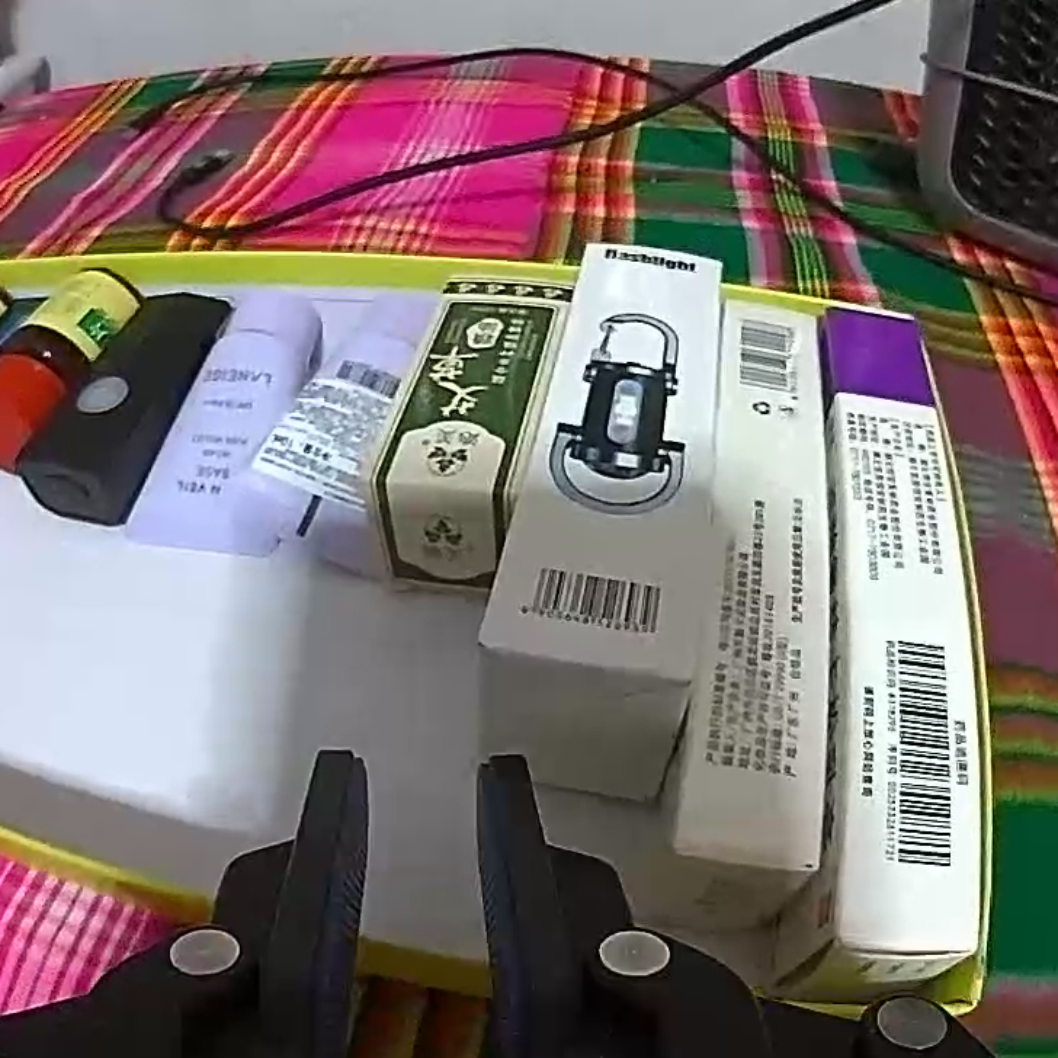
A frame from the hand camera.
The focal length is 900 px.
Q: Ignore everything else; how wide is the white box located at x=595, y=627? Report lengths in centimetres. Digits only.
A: 3.1
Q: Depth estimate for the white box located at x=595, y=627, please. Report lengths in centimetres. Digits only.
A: 12.4
